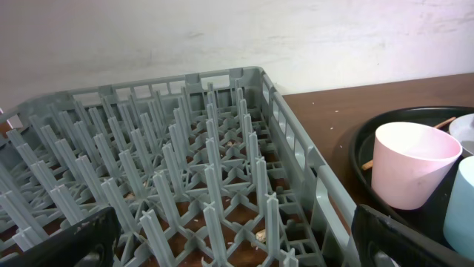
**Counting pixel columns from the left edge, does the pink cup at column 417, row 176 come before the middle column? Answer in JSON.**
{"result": "no"}

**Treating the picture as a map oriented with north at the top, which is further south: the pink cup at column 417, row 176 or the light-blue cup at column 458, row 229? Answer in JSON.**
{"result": "the light-blue cup"}

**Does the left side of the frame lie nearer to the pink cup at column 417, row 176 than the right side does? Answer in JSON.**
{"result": "no"}

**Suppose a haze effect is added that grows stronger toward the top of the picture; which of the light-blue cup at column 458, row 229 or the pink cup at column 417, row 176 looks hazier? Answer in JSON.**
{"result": "the pink cup"}

